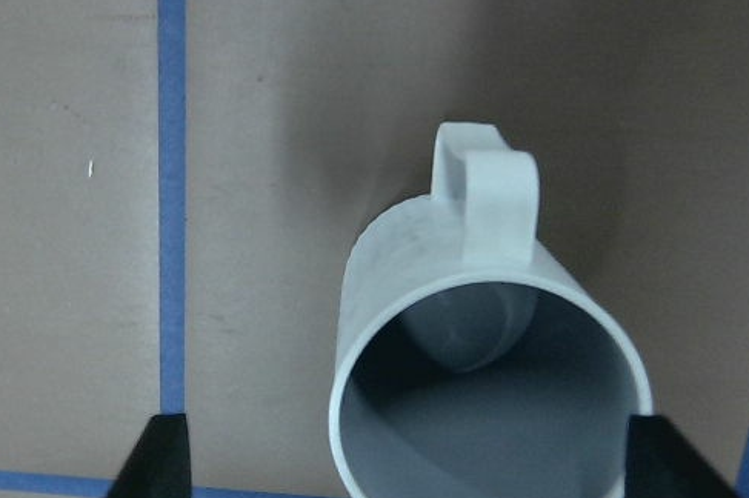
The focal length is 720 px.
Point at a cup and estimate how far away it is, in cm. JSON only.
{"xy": [488, 386], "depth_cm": 26.6}
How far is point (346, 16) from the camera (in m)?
0.248
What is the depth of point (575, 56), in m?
0.249
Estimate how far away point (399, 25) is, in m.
0.248
